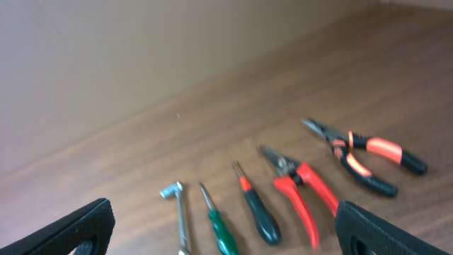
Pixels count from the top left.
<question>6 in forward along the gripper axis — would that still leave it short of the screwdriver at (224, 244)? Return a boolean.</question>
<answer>false</answer>
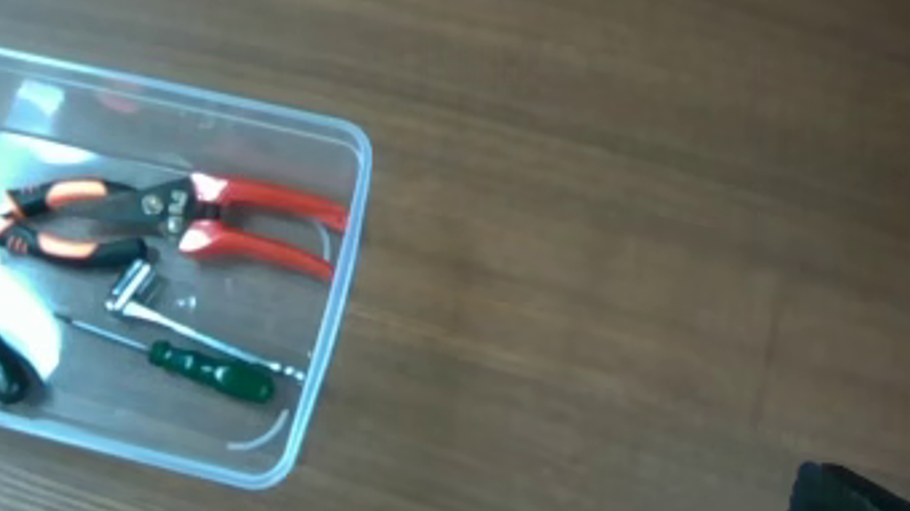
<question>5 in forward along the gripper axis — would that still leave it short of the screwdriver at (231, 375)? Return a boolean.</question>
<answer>true</answer>
